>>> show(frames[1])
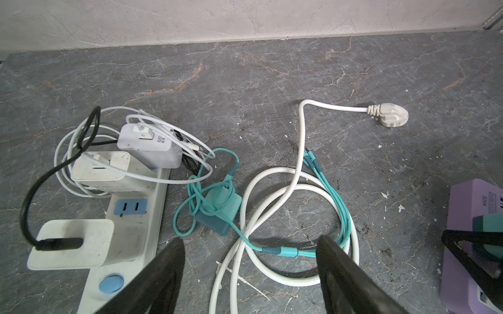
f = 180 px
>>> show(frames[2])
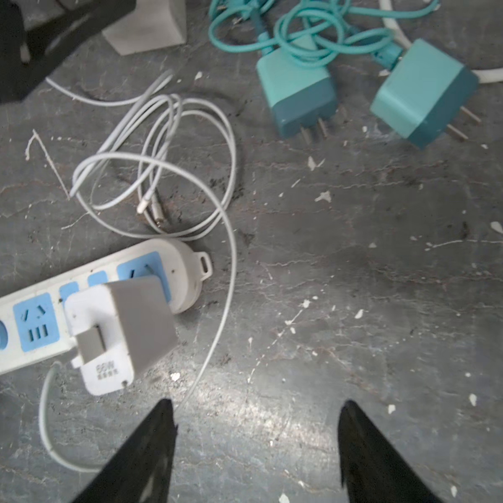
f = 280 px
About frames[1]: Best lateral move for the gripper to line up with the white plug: right.
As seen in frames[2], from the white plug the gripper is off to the right.
